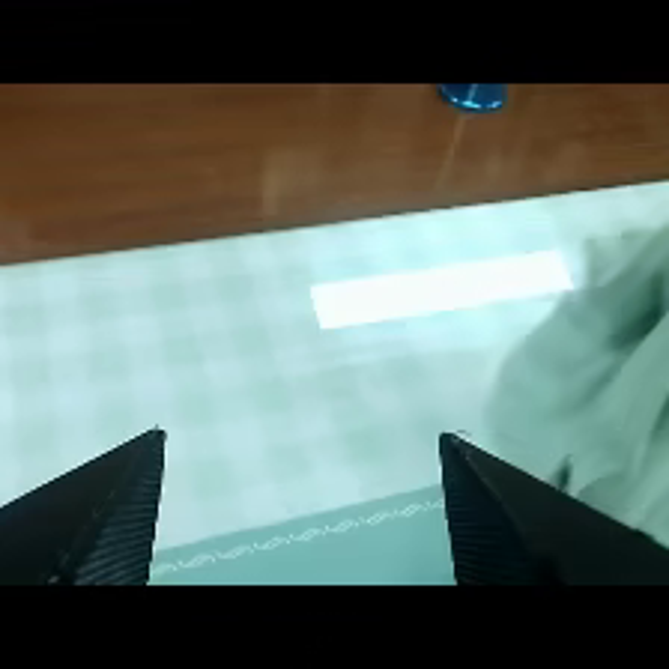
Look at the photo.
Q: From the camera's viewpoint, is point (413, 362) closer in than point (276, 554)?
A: no
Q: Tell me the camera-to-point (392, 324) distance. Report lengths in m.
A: 0.825
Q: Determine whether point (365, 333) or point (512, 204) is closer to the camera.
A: point (365, 333)
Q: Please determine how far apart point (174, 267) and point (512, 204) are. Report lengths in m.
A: 0.467
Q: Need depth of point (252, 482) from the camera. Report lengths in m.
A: 0.685
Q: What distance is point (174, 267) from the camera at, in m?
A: 0.835
